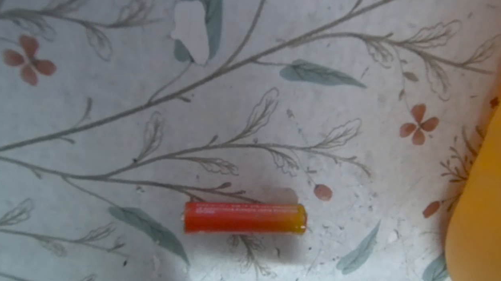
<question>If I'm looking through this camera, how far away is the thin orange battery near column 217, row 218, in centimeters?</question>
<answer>9.4cm</answer>
